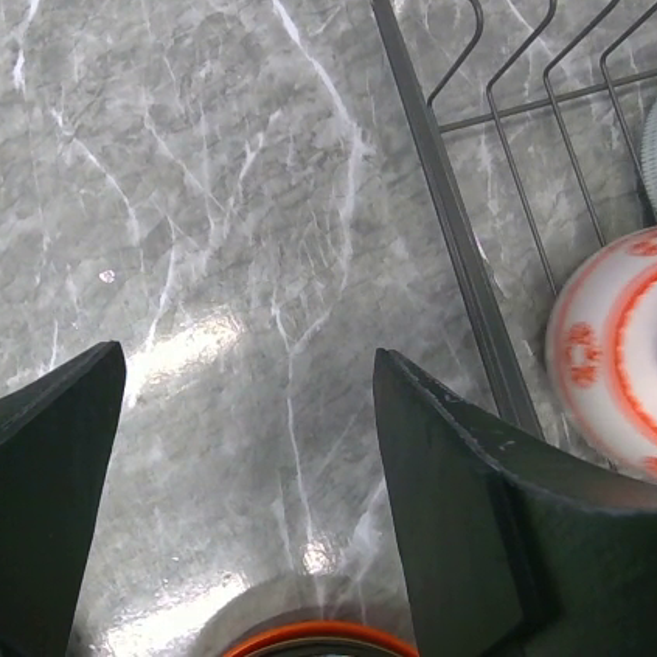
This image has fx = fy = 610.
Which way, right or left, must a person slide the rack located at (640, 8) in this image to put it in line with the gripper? left
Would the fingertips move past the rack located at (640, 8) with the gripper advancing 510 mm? Yes.
